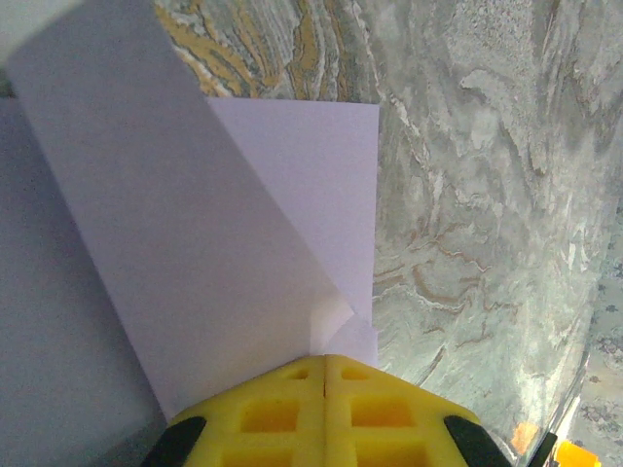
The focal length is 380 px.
From this vantage point, how far off is the paper at pixel column 243, row 243? (Unit: millimeters) Answer in JSON.

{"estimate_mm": 71}

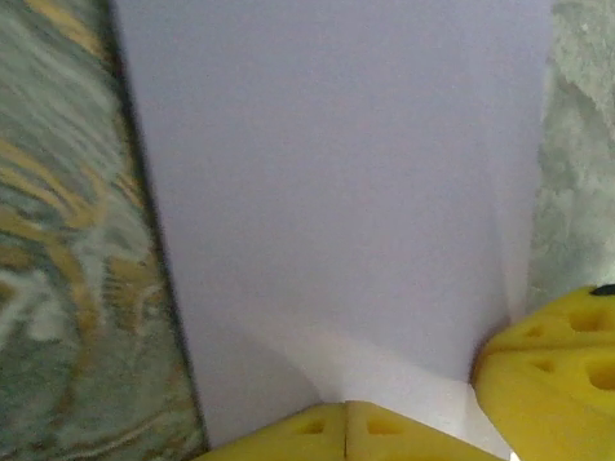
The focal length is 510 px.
From this vantage point, how far off is the spot at column 317, row 100? (Unit: millimeters) Answer in JSON.

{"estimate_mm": 73}

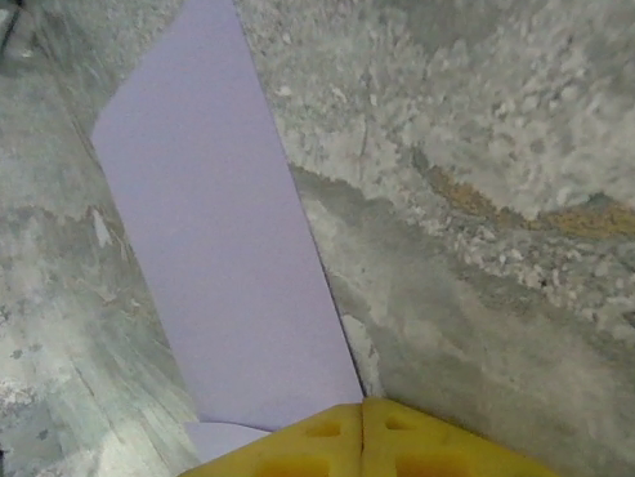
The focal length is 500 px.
From this vantage point, how far off is the sheet at pixel column 220, row 236? (Unit: millimeters) Answer in JSON.

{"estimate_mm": 132}

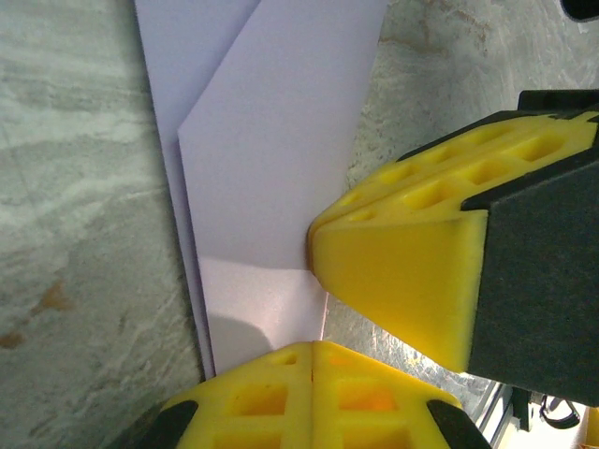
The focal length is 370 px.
From this vantage point, how far off is the lilac paper sheet at pixel column 271, row 168? (Unit: millimeters) Answer in JSON.

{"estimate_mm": 81}

